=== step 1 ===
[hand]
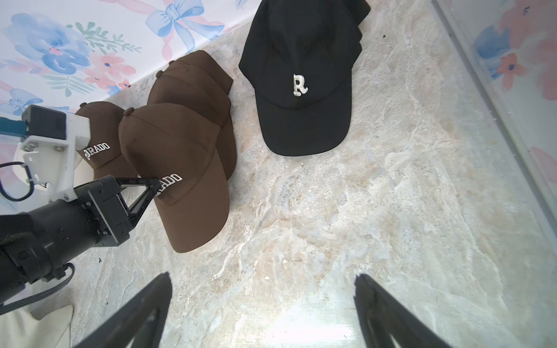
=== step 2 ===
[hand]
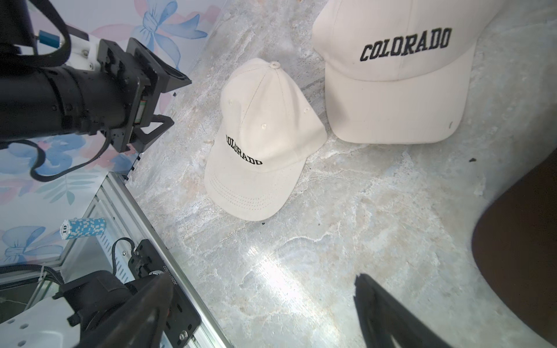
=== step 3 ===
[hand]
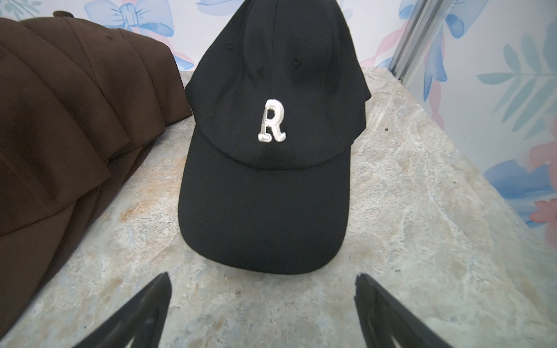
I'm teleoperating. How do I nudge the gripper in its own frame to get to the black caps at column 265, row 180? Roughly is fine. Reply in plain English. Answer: The black caps at column 265, row 180 is 0 centimeters left, 0 centimeters up and 9 centimeters forward.
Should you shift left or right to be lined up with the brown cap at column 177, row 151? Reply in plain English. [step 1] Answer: The answer is left.
